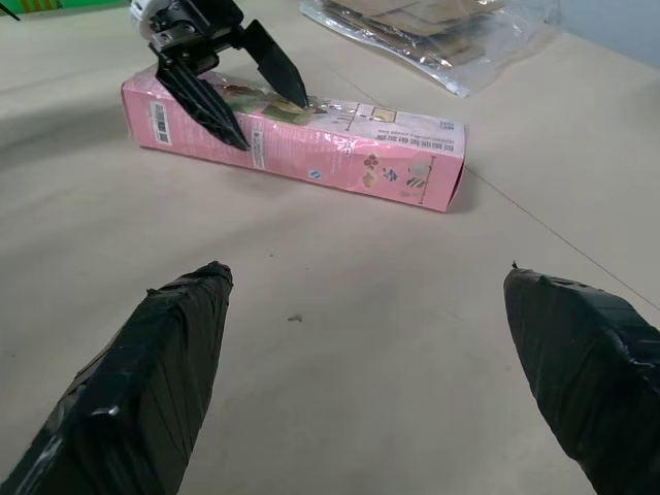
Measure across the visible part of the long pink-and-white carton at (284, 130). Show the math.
Actual span: about 26.4 cm
Opposite edges: (122, 95), (462, 169)
Span in pixels = sqrt((462 - 122)^2 + (169 - 95)^2) = 348 px
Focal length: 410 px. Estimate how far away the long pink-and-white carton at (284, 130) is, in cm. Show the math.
Depth = focal length * actual span / span in pixels = 410 * 26.4 / 348 = 31.1 cm
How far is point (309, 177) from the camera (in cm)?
31.9
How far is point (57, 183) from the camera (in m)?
0.313
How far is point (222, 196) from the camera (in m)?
0.312
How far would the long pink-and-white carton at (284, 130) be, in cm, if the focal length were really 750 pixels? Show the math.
Depth = focal length * actual span / span in pixels = 750 * 26.4 / 348 = 56.9 cm
